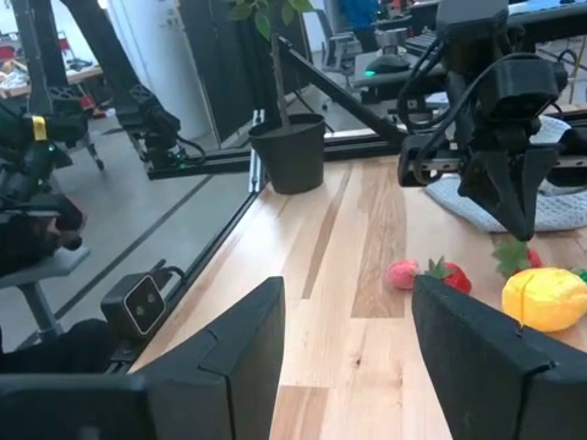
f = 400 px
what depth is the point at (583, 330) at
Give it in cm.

The depth is 28.2 cm.

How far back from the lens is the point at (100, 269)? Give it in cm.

Its depth is about 238.9 cm.

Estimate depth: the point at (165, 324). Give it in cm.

About 39.5 cm.

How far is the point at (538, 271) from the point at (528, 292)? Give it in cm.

2.3 cm

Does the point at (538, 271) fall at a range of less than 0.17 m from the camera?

no

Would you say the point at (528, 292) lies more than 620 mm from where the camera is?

no

